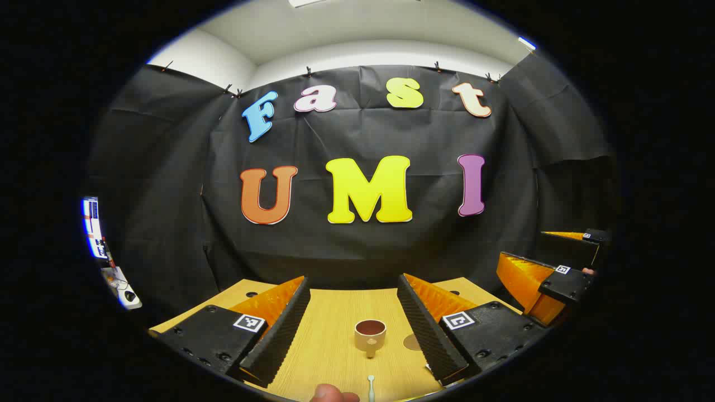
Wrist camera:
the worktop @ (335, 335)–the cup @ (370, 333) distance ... 11.6 centimetres
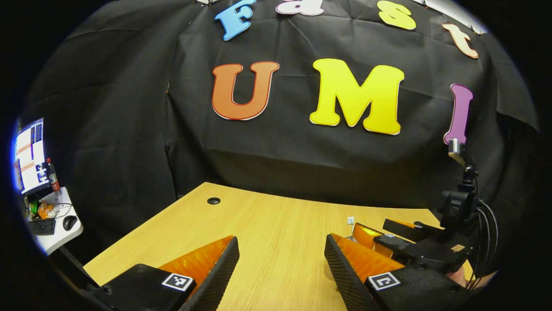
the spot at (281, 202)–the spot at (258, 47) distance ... 72.1 centimetres
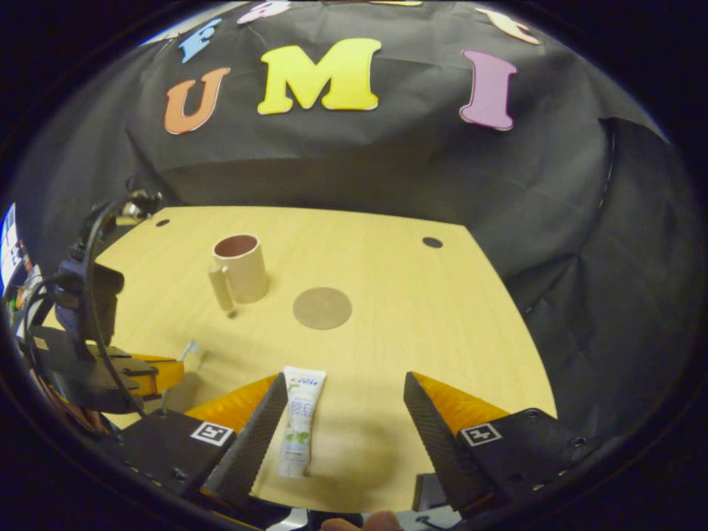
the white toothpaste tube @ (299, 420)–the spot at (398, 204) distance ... 65.1 centimetres
